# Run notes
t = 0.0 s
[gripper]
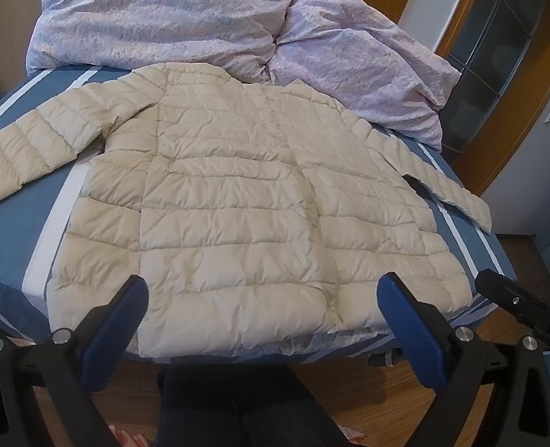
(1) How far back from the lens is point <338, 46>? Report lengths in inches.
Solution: 22.1 in
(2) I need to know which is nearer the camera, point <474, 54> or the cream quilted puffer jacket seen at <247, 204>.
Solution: the cream quilted puffer jacket seen at <247, 204>
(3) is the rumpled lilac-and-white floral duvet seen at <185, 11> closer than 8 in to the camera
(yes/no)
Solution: no
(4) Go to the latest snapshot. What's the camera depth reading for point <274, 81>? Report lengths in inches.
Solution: 24.6 in
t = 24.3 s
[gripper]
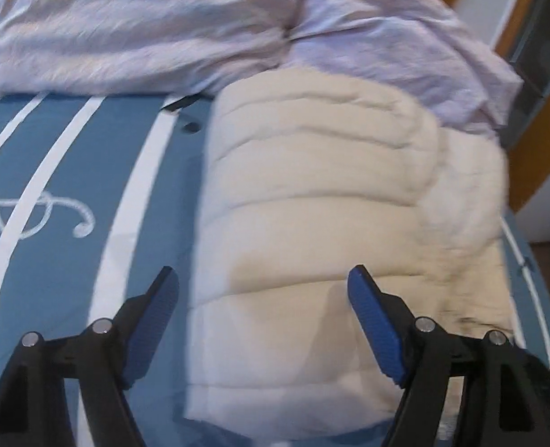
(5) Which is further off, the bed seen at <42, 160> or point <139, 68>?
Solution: point <139, 68>
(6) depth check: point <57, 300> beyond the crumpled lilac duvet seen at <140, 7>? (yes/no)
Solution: no
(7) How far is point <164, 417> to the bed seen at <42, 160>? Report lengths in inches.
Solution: 12.6 in
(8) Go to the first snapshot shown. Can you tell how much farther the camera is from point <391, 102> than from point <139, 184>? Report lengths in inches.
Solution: 14.7 in
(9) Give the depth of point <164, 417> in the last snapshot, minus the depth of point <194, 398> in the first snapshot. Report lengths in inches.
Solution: -9.2 in
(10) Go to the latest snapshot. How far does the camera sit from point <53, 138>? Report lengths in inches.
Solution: 10.7 in
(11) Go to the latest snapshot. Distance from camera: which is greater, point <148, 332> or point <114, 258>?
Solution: point <114, 258>
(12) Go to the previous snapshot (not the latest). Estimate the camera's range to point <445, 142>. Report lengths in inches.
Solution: 59.7 in
